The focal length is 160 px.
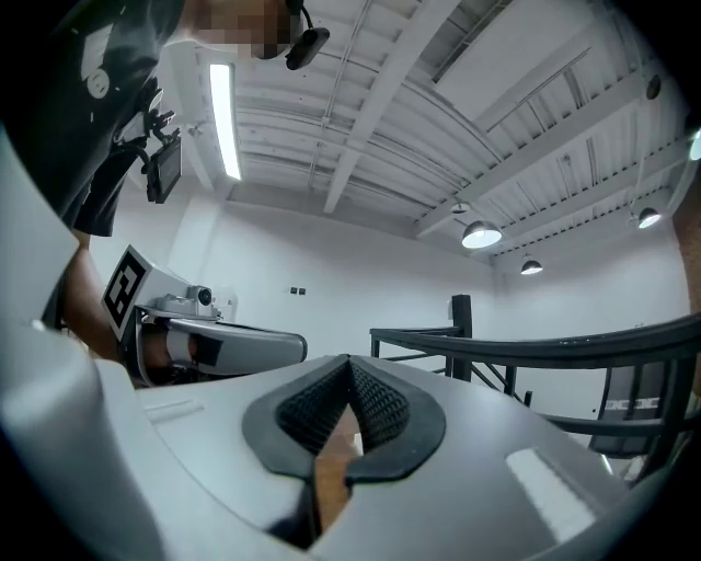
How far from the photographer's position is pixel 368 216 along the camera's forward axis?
9.172ft

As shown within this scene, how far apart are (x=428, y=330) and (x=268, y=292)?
6.404 feet

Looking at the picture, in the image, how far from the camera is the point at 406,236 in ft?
9.85

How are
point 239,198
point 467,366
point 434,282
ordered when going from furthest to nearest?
point 434,282, point 239,198, point 467,366

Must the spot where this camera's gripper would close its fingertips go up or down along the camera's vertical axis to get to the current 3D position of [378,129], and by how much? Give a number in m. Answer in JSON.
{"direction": "up", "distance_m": 1.625}

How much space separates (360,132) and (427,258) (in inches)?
98.72

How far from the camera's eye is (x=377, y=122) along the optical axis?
112.6 cm

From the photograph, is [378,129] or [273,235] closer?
[378,129]

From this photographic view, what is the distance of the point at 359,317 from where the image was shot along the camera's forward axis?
240.2 centimetres

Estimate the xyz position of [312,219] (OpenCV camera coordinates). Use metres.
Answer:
(-0.602, -0.868, 2.466)

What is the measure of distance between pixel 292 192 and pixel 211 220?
1289 mm

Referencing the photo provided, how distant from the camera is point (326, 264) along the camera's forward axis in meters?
2.41

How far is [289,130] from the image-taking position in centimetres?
118.0

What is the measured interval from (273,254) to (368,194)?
5.603 feet

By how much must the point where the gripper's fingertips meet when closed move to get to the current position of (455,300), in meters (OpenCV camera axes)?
(1.105, 0.215, 1.472)

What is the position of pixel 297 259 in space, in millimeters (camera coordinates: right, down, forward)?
(-770, -233, 2289)

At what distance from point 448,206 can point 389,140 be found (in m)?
1.43

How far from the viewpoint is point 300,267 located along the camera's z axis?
2.29m

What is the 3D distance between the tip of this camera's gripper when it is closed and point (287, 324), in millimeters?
2230

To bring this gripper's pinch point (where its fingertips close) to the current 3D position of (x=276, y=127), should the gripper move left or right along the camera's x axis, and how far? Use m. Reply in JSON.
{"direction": "left", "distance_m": 0.706}

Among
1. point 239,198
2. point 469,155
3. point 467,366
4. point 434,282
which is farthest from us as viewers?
point 434,282

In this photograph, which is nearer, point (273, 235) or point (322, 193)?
point (273, 235)

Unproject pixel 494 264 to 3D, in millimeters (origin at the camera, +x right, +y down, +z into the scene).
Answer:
(4320, -328, 4084)

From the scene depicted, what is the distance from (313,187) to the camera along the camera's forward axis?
237.8cm

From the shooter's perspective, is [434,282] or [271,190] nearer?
[271,190]

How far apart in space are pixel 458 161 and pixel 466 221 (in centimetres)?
157.3

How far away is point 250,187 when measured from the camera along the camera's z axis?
220.9 centimetres
